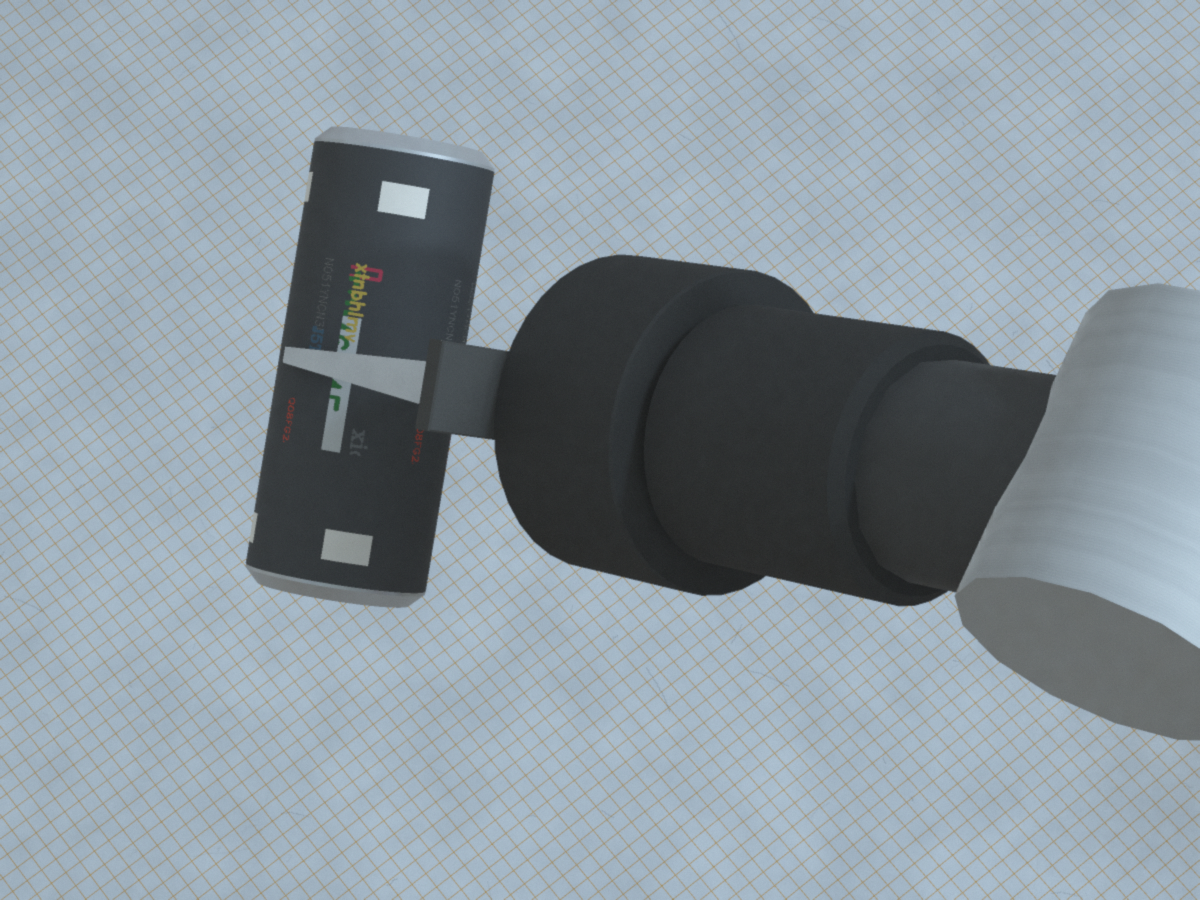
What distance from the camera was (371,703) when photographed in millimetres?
1832

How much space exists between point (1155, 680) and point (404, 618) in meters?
1.21

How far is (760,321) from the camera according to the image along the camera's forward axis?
0.76 metres

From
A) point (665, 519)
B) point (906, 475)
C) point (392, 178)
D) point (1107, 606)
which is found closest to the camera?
point (1107, 606)

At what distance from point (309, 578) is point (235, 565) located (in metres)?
1.01

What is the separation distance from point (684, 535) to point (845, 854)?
1052mm

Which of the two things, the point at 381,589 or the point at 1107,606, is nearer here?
the point at 1107,606

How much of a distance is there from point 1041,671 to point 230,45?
4.567ft

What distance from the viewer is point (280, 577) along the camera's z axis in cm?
87.4

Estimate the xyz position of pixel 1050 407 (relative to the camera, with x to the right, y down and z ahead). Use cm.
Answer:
(10.1, -1.0, 68.7)

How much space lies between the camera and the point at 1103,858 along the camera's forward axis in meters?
1.78

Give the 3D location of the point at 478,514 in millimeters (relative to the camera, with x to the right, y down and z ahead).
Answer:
(-74, 39, 1877)

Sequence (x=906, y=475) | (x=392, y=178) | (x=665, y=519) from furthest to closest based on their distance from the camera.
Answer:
(x=392, y=178) > (x=665, y=519) > (x=906, y=475)

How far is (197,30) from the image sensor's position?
2.01 m

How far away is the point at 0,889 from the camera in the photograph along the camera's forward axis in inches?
70.59

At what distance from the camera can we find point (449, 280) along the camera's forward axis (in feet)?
2.87

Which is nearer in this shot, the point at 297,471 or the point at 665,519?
the point at 665,519

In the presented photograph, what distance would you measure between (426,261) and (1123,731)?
1.03m

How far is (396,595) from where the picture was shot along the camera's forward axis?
0.88 metres

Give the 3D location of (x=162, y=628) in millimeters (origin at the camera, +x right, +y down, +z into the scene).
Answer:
(-264, 108, 1853)

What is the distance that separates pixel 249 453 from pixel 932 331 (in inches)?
47.18

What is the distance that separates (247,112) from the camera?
1990 mm

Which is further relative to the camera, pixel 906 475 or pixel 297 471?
pixel 297 471
